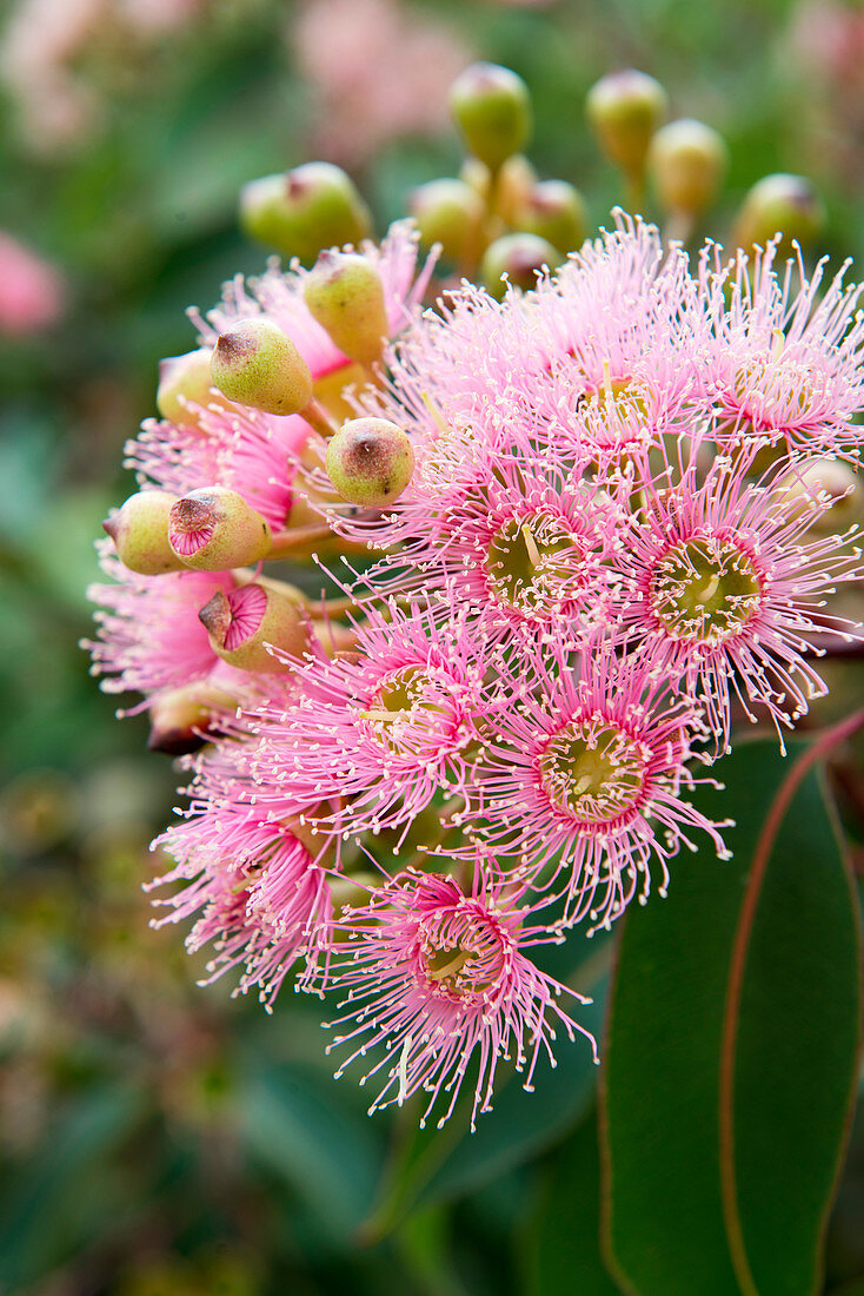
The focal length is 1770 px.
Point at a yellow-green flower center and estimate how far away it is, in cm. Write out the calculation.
Location: (706, 590)
Endpoints: (652, 606), (758, 575)
Apparent size = √((758 - 652)² + (606 - 575)²) = 110 px
Physical size ≈ 1.2 cm
Depth = focal length · physical size / apparent size = 1770 · 1.2 / 110 = 19.3 cm
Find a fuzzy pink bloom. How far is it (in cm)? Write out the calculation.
Location: (559, 357)
Endpoints: (378, 411), (702, 315)
Apparent size = √((702 - 378)² + (411 - 315)²) = 338 px
Physical size ≈ 3.8 cm
Depth = focal length · physical size / apparent size = 1770 · 3.8 / 338 = 19.9 cm
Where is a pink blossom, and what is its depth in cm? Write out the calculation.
Location: (589, 777)
Endpoints: (583, 917), (593, 645)
Apparent size = √((593 - 583)² + (917 - 645)²) = 272 px
Physical size ≈ 3.0 cm
Depth = focal length · physical size / apparent size = 1770 · 3.0 / 272 = 19.5 cm
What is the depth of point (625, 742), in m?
0.191
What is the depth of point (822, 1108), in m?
0.221
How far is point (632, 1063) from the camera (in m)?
0.221
